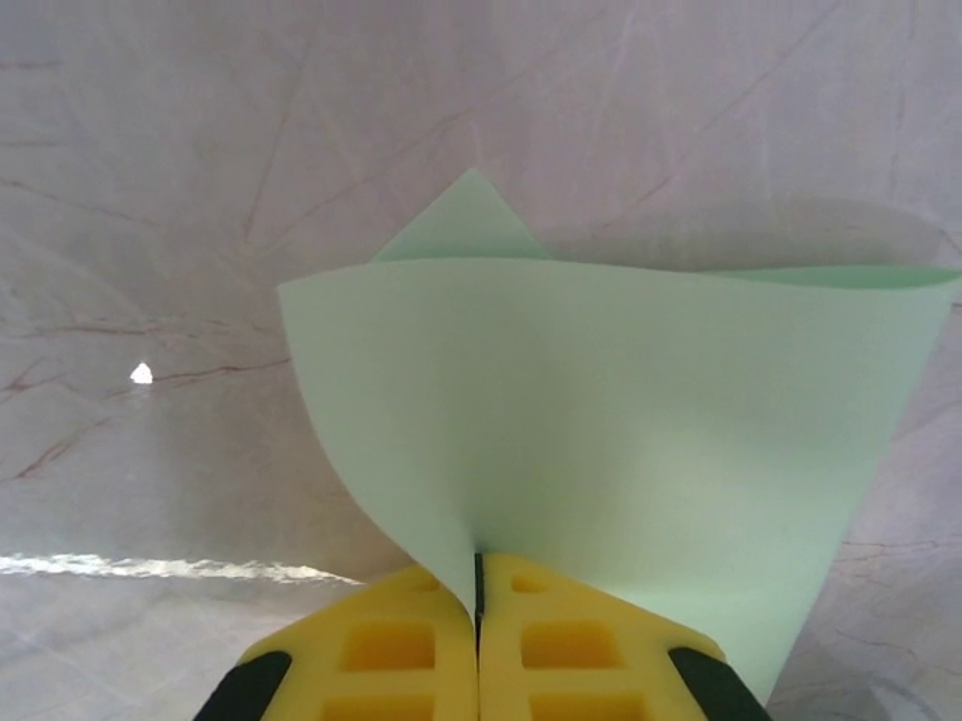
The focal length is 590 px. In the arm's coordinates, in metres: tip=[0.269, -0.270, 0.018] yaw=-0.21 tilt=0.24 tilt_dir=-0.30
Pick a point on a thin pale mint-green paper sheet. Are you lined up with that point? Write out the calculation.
Thin pale mint-green paper sheet: at (669, 436)
Going straight down, the gripper lands at: (474, 575)
Error right in the picture ≈ 0.028 m
Error up in the picture ≈ 0.026 m
Picture right, in the arm's axes = (cos(yaw), sin(yaw)) = (cos(-0.21), sin(-0.21)) = (0.978, -0.208)
Picture up, in the arm's axes = (-sin(yaw), cos(yaw)) = (0.208, 0.978)
Move = error right × picture right + error up × picture up = 0.028 × (0.978, -0.208) + 0.026 × (0.208, 0.978) = (0.033, 0.020) m
Goal = tip + move = (0.269, -0.270) + (0.033, 0.020) = (0.302, -0.250) m
Distance to move = √(0.033² + 0.020²) = 0.039 m
Lined up (within 0.02 m)? 0.039 ≥ 0.02, so no
